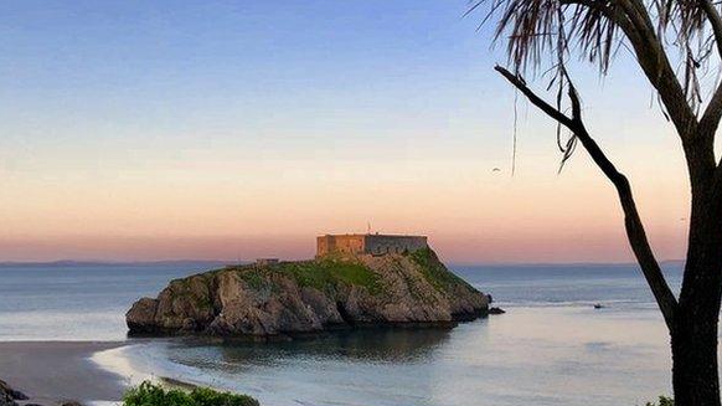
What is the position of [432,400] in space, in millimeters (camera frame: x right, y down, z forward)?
(3749, 10424, 48027)

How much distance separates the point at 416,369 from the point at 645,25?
57223mm

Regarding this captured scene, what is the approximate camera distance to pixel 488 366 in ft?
209

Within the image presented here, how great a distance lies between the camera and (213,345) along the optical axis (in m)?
78.6

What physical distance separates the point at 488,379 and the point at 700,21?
5032 cm

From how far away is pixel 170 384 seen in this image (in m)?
51.6

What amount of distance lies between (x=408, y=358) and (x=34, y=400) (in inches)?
1324

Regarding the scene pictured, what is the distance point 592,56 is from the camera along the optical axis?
811cm

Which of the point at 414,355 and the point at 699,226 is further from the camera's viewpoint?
the point at 414,355

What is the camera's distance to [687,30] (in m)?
8.12

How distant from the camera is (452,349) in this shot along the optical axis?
253ft

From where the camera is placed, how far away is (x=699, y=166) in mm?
7115

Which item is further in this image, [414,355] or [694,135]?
[414,355]

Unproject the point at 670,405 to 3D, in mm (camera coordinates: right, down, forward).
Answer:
(4248, 2777, 12622)

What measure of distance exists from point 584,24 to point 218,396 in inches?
219

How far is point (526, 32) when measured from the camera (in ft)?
25.0

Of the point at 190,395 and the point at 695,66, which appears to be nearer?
the point at 695,66

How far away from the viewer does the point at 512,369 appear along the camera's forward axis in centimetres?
6135

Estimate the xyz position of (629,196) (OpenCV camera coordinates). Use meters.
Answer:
(2.14, -0.05, 7.28)

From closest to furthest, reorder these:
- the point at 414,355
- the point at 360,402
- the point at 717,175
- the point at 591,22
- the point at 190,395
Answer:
the point at 717,175, the point at 591,22, the point at 190,395, the point at 360,402, the point at 414,355

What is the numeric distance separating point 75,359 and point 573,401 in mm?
36267

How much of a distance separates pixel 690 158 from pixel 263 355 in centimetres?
6623

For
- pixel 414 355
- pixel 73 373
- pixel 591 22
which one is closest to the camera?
pixel 591 22
